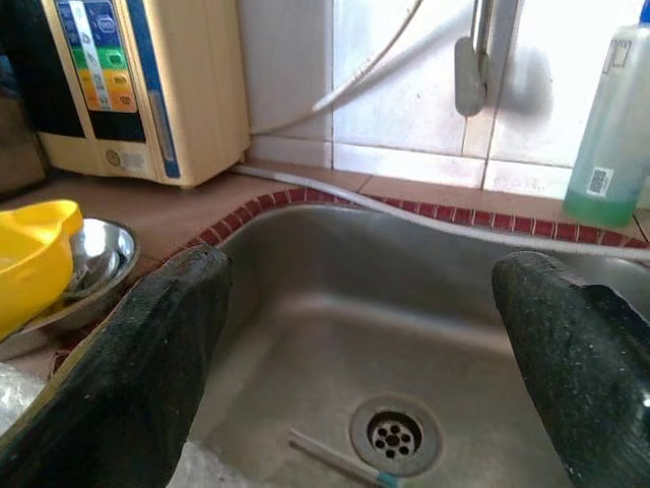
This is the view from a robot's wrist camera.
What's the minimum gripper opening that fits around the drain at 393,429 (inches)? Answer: 3.3
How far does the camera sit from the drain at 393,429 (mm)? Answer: 402
